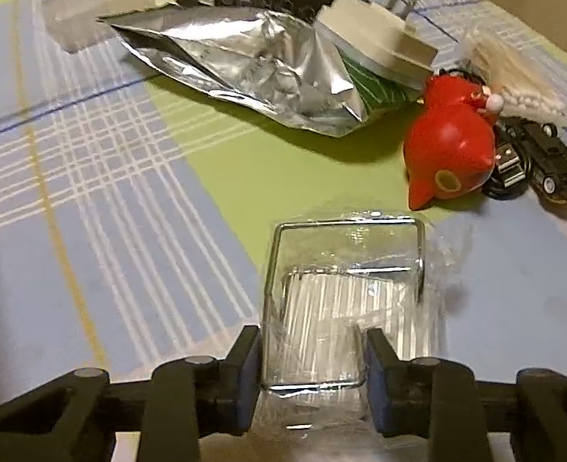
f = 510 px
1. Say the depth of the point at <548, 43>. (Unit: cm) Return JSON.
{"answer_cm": 36.2}
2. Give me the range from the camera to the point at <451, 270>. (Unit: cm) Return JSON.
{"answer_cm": 22.3}
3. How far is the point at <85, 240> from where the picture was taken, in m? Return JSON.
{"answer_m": 0.224}
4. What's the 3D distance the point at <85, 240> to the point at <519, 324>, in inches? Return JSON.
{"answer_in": 7.9}
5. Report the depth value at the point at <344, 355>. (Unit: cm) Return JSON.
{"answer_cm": 14.6}
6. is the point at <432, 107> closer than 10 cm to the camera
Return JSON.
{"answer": false}
